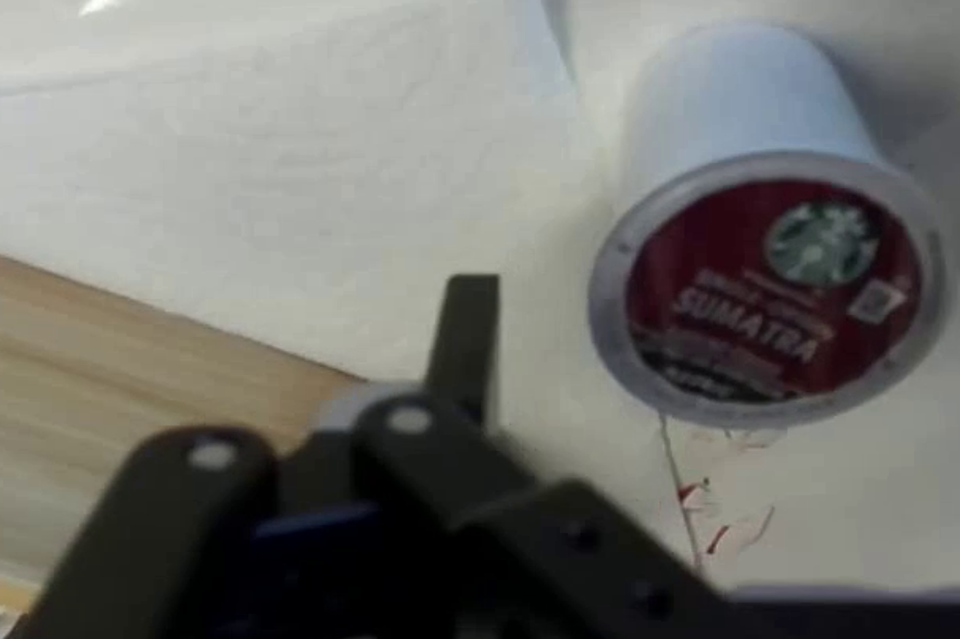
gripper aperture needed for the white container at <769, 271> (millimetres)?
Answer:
44 mm
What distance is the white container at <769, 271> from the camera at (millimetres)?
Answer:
151 mm
